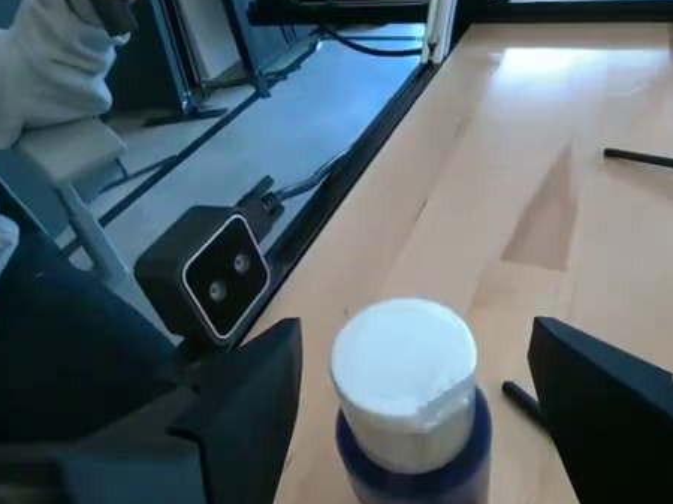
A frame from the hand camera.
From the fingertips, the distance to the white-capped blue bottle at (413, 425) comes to 30 millimetres.
